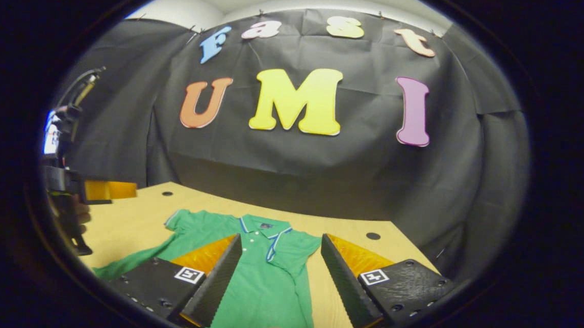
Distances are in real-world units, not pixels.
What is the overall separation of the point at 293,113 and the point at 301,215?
0.454 meters

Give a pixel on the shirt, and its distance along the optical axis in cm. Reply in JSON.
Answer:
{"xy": [257, 278], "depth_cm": 25.7}

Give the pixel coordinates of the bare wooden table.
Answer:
[125,222]

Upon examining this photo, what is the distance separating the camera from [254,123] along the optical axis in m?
0.620

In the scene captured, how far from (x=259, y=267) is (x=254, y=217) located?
0.258m

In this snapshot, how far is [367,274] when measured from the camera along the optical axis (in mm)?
64

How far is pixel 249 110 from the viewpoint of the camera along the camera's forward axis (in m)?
0.625

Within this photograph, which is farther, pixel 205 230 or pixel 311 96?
pixel 311 96

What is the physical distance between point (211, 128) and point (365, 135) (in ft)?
2.084

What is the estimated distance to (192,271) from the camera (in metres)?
0.060

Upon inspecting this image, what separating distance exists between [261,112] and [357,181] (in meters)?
0.479

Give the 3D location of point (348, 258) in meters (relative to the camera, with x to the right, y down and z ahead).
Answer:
(0.041, 0.077, 0.094)

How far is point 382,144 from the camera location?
51.7 centimetres

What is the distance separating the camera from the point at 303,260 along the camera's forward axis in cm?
32.9

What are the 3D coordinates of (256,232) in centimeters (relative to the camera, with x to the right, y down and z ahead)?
(-10.4, 23.0, 43.6)

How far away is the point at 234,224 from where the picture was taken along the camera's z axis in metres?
0.464

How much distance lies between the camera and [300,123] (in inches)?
23.13

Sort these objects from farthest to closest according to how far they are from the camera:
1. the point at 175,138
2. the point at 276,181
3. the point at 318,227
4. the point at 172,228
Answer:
1. the point at 175,138
2. the point at 276,181
3. the point at 318,227
4. the point at 172,228

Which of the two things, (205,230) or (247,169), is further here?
(247,169)
